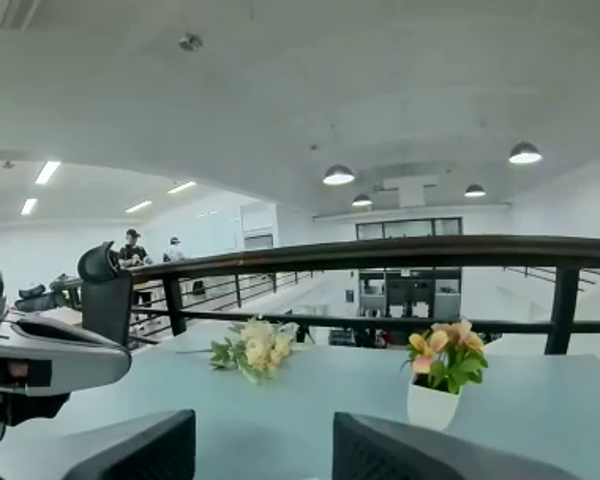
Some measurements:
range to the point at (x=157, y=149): 2.5 metres
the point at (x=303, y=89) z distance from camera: 3.4 metres
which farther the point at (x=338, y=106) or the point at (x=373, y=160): The point at (x=373, y=160)
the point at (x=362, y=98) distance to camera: 3.6 metres
